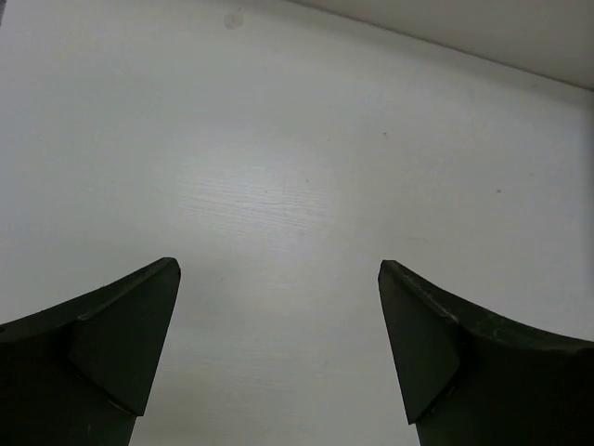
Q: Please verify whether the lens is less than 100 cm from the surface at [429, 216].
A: Yes
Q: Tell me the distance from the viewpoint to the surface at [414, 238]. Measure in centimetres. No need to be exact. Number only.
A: 51
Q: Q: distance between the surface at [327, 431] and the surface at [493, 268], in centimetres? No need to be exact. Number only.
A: 33
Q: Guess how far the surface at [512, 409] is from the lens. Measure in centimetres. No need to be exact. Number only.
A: 6
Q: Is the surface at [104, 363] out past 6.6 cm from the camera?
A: Yes
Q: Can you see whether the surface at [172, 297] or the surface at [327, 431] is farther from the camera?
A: surface at [327, 431]
